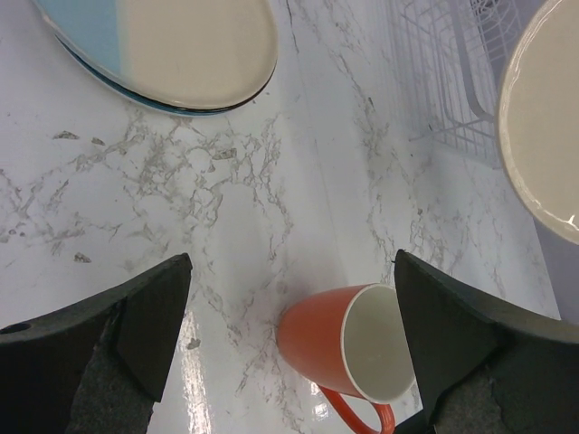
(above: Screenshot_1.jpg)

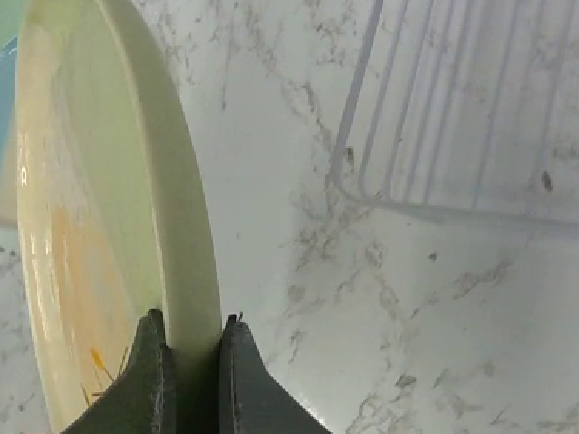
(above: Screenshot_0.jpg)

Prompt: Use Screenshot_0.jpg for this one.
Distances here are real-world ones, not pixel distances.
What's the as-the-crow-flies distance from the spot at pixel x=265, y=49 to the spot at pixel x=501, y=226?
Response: 234 mm

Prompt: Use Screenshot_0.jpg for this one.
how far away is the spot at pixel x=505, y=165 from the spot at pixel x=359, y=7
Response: 169 mm

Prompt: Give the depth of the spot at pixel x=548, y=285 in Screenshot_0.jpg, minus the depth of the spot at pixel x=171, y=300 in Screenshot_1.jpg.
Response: 248 mm

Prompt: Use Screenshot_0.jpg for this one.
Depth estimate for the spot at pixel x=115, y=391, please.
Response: 94 mm

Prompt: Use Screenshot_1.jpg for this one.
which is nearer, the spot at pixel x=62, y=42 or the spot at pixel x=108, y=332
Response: the spot at pixel x=108, y=332

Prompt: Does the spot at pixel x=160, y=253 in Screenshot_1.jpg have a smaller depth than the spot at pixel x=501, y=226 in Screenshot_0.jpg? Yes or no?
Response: yes

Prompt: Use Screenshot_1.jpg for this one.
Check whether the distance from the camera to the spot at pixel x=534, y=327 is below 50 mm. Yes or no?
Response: no

